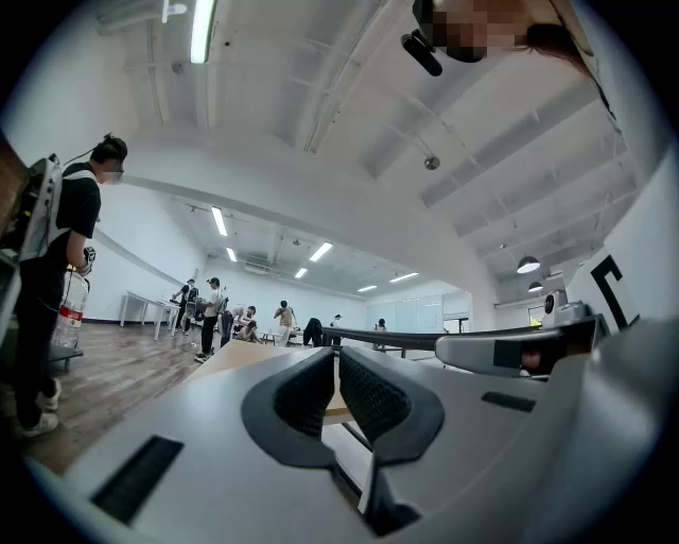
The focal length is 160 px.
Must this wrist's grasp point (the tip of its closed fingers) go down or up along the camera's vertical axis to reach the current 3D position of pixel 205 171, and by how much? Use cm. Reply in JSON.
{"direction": "up", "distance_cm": 128.5}

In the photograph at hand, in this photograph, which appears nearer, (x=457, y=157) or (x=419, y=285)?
(x=457, y=157)

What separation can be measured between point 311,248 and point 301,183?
338.4 cm

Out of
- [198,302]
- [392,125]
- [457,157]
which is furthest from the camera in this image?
[198,302]

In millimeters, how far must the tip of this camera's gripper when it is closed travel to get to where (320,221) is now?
2095

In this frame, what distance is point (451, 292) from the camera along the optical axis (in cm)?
506.5

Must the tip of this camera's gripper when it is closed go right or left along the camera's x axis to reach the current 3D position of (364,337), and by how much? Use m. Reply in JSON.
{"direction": "right", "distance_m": 0.176}

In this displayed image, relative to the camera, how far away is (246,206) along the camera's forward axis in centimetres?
171.2

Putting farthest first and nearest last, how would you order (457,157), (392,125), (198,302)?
(198,302)
(457,157)
(392,125)

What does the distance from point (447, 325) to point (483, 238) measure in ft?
10.59

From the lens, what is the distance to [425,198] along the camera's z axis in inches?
124.46

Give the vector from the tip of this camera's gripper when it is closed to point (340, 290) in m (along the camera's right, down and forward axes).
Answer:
(0.049, 0.766, 6.221)

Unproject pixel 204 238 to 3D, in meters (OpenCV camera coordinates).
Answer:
(-4.752, -1.115, 4.658)

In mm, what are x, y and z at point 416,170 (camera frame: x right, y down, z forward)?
(1440, -1843, 2524)

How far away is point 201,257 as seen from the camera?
16.357ft

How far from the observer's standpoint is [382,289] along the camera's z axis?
6.11 meters

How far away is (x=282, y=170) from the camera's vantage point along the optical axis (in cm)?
196.7

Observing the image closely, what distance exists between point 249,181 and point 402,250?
2587 mm

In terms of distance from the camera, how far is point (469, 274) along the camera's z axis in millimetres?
3980

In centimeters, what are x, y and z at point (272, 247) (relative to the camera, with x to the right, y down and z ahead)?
(-238.7, -82.7, 549.3)

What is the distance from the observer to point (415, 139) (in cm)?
181.7

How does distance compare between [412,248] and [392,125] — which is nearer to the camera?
[392,125]

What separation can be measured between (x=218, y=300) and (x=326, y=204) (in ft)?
9.89

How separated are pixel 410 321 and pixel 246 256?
21.600ft

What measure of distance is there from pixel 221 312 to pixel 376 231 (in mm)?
3642

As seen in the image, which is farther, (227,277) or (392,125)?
(227,277)

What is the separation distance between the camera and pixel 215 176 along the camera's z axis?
5.018ft
